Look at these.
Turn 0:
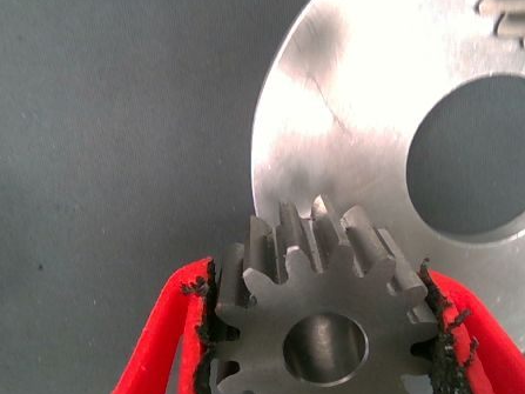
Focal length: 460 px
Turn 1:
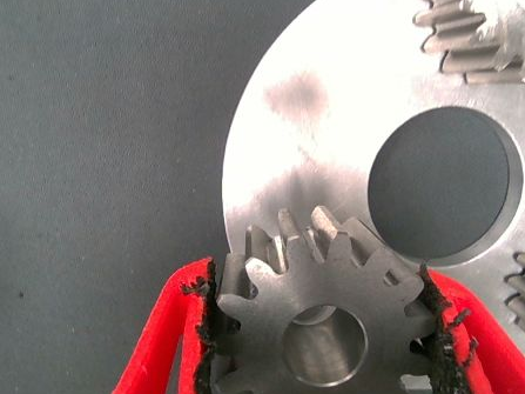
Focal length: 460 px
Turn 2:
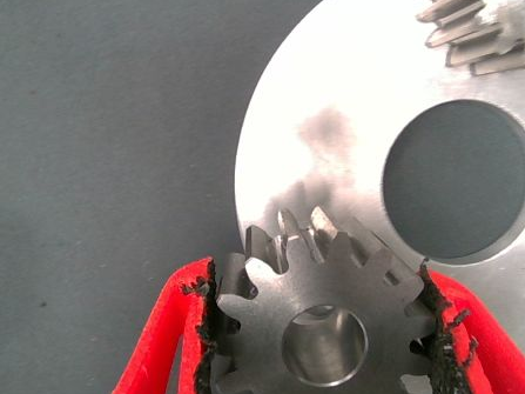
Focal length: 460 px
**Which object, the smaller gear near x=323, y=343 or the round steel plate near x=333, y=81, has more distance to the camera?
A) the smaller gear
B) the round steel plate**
B

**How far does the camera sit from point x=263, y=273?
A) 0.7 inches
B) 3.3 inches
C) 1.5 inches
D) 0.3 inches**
B

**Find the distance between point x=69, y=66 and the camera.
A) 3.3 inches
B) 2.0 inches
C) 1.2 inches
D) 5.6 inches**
D

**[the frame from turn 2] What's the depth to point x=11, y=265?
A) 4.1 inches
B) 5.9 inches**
B

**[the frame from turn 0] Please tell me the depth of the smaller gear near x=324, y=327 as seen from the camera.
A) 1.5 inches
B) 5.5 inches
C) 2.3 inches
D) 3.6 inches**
D

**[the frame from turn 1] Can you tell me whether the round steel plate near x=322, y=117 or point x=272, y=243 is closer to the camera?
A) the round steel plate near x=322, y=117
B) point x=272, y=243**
B

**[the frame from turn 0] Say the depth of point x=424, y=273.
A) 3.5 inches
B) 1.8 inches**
A

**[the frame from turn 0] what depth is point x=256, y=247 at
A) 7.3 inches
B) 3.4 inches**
B

